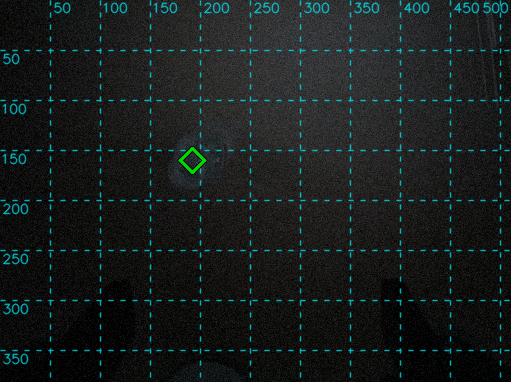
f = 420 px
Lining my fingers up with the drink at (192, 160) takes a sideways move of 9.6 cm to the left.
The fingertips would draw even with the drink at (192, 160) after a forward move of 32.5 cm.
